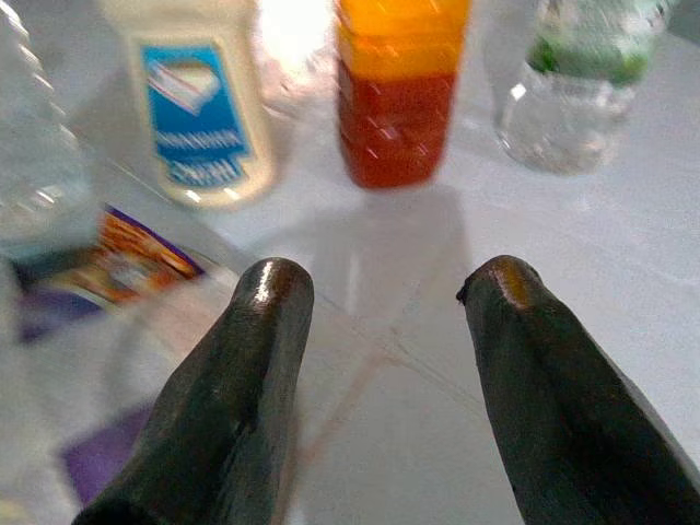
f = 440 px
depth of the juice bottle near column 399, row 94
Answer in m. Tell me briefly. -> Roughly 0.203 m from the viewpoint.
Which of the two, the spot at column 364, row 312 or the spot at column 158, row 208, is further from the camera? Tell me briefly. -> The spot at column 158, row 208, I'd say.
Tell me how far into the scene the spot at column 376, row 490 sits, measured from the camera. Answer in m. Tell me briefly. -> Depth: 0.129 m.
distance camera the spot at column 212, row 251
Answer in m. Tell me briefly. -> Depth: 0.199 m.
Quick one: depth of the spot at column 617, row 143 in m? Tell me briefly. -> It's about 0.257 m away.
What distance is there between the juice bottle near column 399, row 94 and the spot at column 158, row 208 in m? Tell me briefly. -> Around 0.128 m.
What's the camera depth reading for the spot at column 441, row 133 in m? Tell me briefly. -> Its depth is about 0.223 m.
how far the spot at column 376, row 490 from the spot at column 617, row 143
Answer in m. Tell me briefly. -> Roughly 0.237 m.
